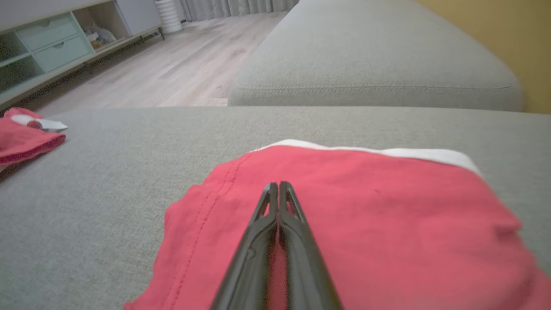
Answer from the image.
(1) How far into the scene is the spot at (113, 180), counting from the camera (meters)? Number only.
Solution: 0.190
(2) How far into the scene is the spot at (332, 138), counting from the camera (meters)? Number only.
Solution: 0.197
(3) How far into the scene is the spot at (103, 94), counting from the camera (meters)? Number only.
Solution: 1.470
(4) How far into the scene is the spot at (208, 57), counting from the camera (meters)? Number only.
Solution: 1.741
(5) How far into the scene is the spot at (488, 227), counting from the camera (meters)? Number only.
Solution: 0.088
